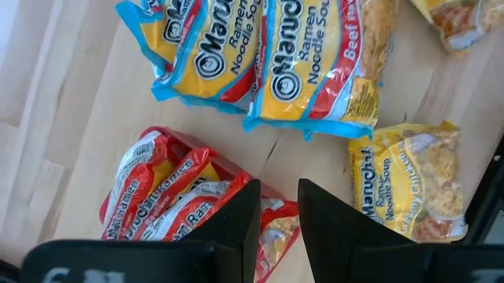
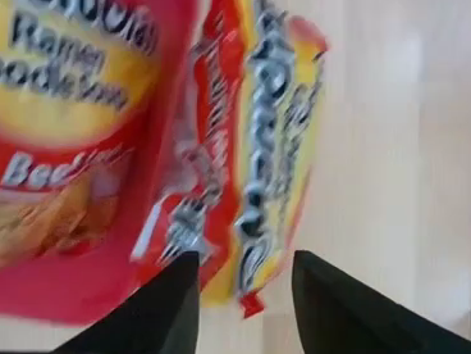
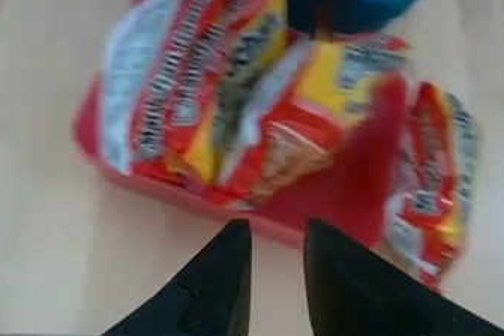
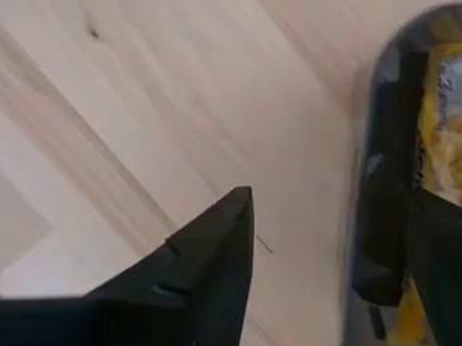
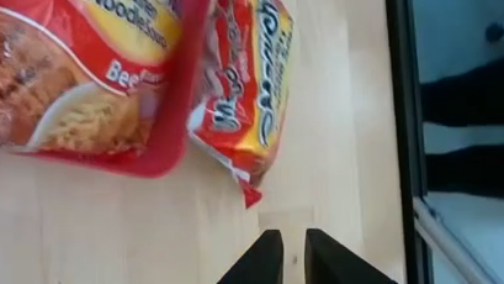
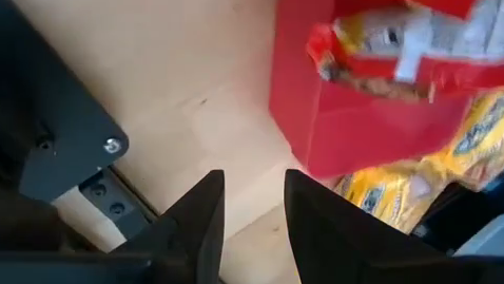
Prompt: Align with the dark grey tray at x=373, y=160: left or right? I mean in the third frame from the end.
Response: Right

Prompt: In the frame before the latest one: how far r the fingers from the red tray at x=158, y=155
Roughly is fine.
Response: 12 cm

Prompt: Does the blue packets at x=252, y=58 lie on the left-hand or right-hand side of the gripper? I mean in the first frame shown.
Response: Left

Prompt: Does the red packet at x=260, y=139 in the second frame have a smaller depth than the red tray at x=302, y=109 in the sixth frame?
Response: Yes

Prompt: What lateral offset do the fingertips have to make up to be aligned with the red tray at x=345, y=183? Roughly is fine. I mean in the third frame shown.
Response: 7 cm to the right

